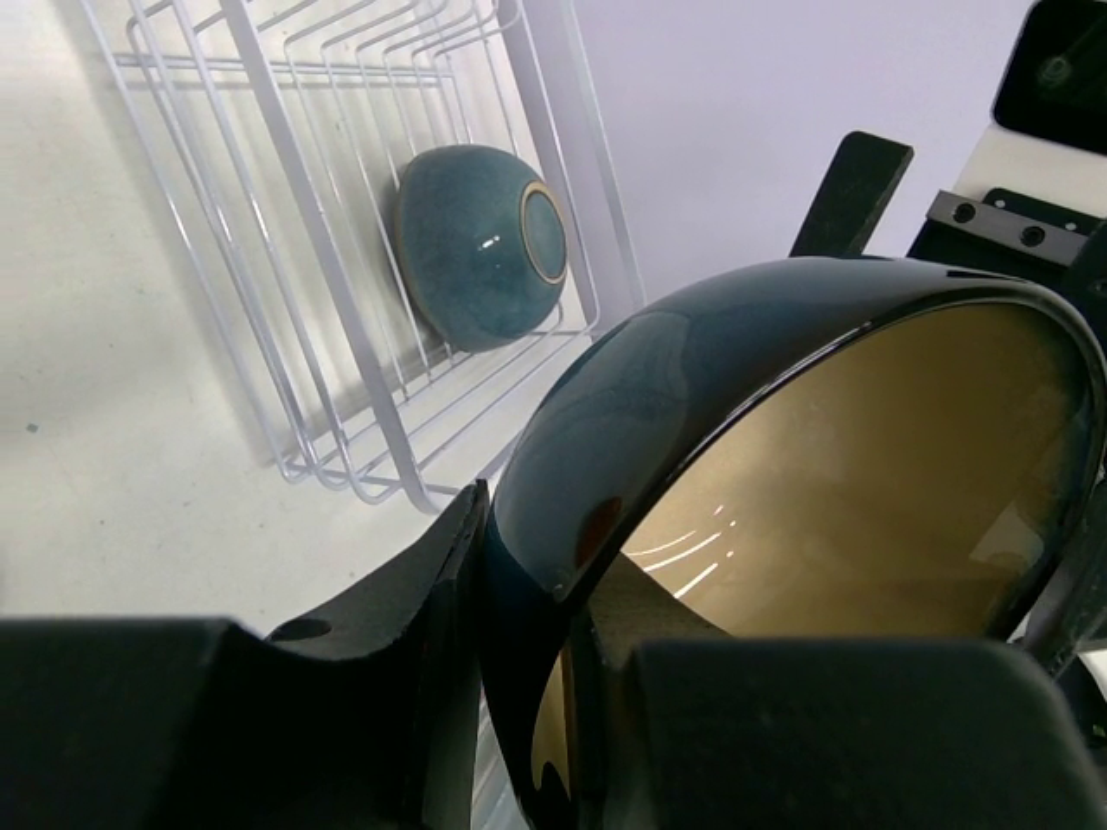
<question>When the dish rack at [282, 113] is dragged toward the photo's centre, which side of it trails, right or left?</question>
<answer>left</answer>
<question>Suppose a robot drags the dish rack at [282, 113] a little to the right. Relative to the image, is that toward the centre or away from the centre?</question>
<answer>toward the centre</answer>
